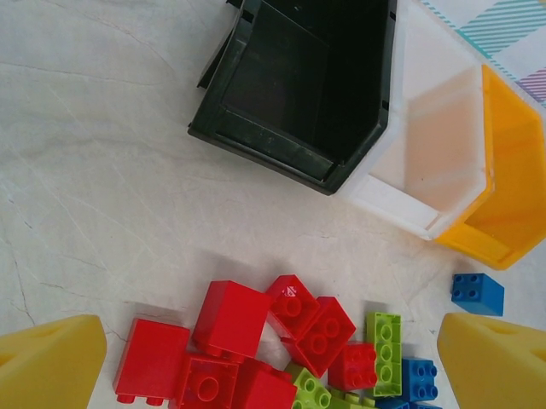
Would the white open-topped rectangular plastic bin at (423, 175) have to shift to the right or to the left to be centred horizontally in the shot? left
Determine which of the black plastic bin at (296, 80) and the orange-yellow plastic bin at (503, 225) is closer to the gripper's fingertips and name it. black plastic bin
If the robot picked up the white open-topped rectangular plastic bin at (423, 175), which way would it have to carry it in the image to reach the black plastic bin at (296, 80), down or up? up
